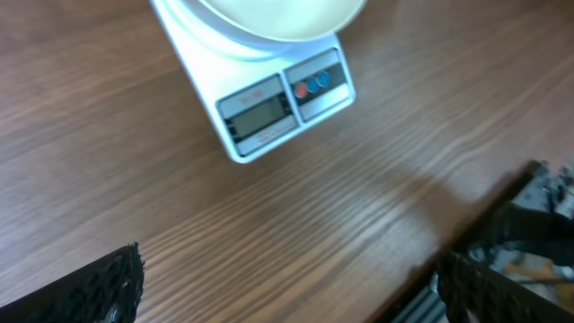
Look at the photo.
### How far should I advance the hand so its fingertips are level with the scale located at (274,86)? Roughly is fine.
22 cm

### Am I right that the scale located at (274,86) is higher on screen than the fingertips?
Yes

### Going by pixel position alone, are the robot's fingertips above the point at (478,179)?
No

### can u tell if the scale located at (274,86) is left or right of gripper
Left

